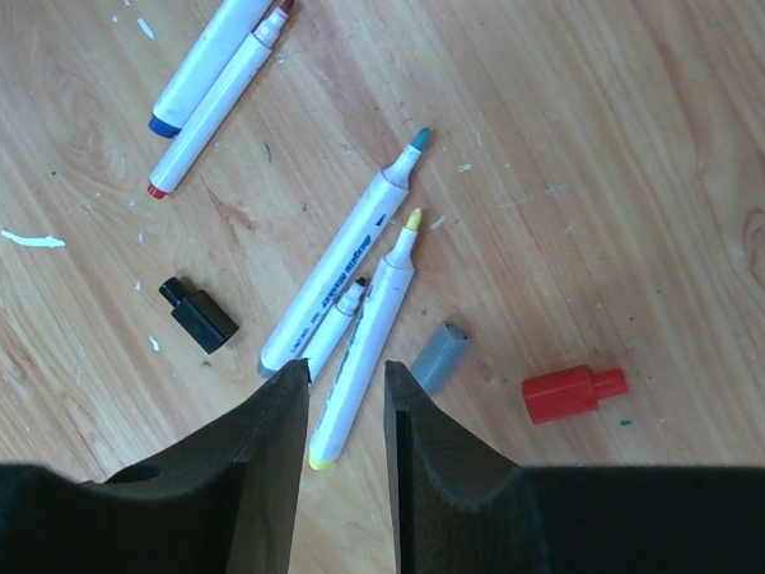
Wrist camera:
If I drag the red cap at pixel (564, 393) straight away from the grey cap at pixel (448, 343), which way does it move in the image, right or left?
right
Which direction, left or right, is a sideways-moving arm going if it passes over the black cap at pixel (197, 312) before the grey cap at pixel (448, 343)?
right
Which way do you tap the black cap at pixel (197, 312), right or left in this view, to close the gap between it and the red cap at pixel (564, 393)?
right
